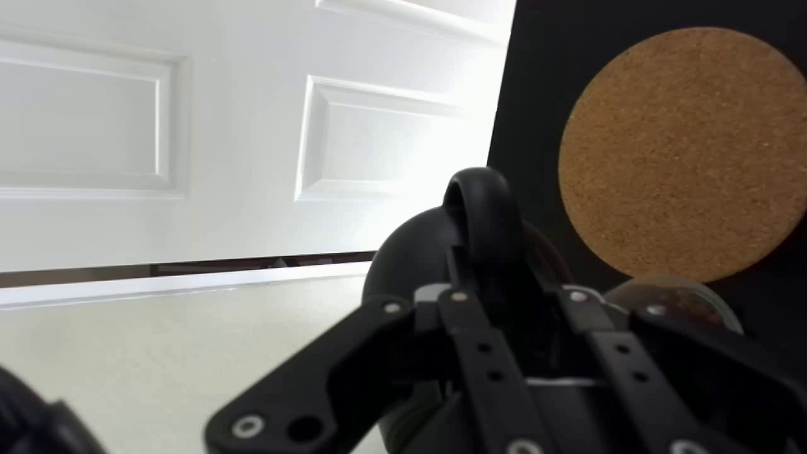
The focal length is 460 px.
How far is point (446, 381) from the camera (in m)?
0.110
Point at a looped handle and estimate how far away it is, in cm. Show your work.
Location: (477, 193)
Edges: (466, 228), (516, 203)
Size in pixels = √((516 − 466)² + (228 − 203)²) = 56 px
Actual size ≈ 2.0 cm
Distance from the camera = focal length × actual size ÷ size in pixels = 460 × 2.0 ÷ 56 = 16.4 cm
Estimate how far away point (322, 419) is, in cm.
8.5
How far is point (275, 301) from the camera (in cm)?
75.5
